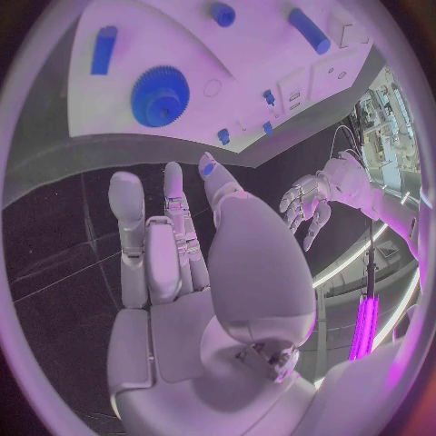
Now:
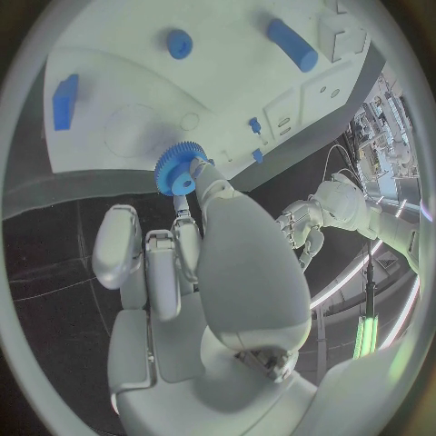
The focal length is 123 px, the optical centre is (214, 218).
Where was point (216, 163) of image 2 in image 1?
[230, 133]
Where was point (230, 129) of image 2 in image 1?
[246, 99]
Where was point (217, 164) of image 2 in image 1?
[231, 134]
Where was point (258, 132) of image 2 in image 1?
[272, 103]
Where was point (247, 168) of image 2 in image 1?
[256, 141]
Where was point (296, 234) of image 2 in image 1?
[305, 207]
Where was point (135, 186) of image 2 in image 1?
[151, 155]
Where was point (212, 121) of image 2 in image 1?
[232, 89]
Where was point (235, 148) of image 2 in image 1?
[249, 119]
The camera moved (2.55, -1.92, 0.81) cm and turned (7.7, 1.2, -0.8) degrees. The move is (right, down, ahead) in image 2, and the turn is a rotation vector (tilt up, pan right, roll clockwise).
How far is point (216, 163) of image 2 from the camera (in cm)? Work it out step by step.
Match in image 1: (230, 133)
Lens distortion: too large to triangulate
Estimated depth ~ 25.5 cm
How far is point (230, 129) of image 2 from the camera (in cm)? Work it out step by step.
Match in image 1: (246, 99)
Lens distortion: too large to triangulate
Estimated depth ~ 16.9 cm
